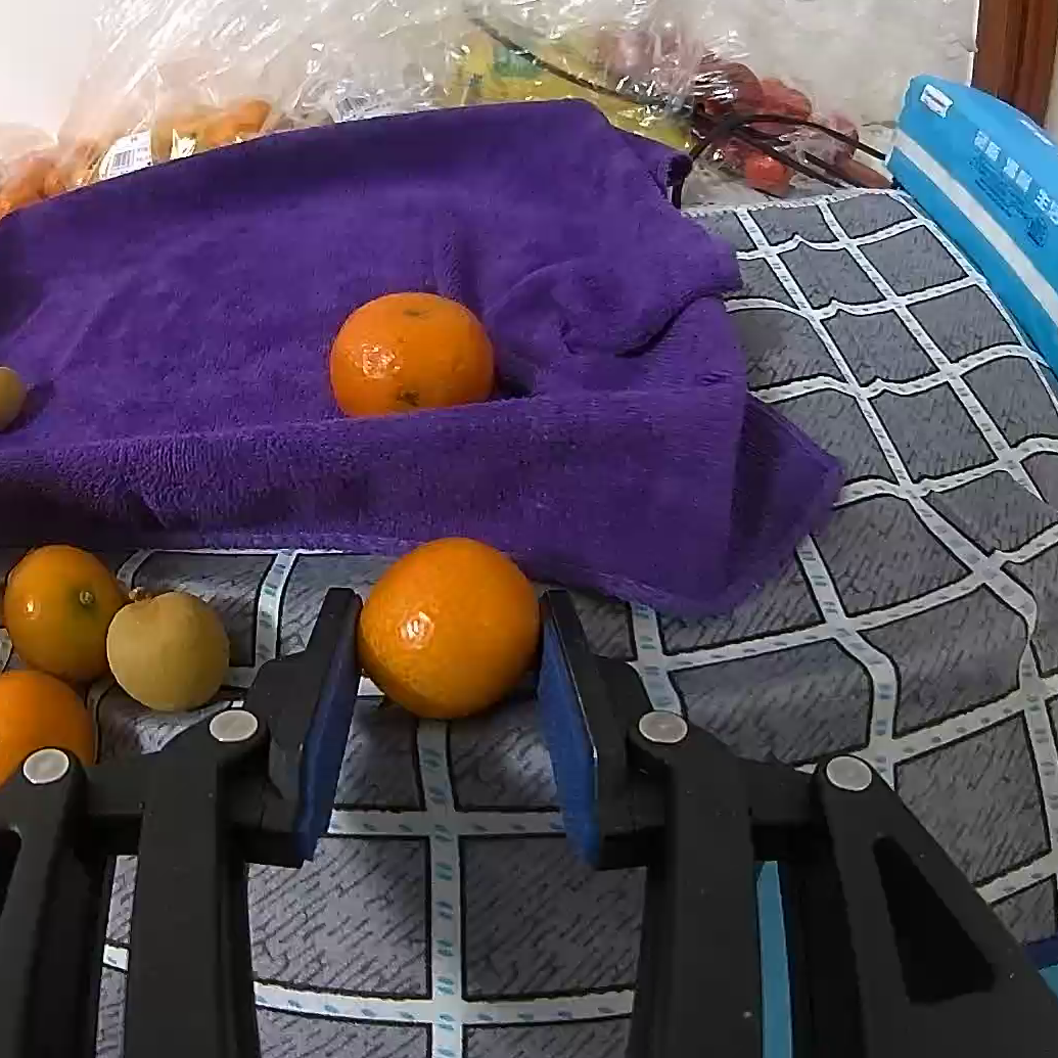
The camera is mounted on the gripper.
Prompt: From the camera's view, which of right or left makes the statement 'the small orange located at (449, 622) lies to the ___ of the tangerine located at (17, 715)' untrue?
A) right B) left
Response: B

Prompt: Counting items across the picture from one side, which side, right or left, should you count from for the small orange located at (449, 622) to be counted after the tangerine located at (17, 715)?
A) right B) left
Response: B

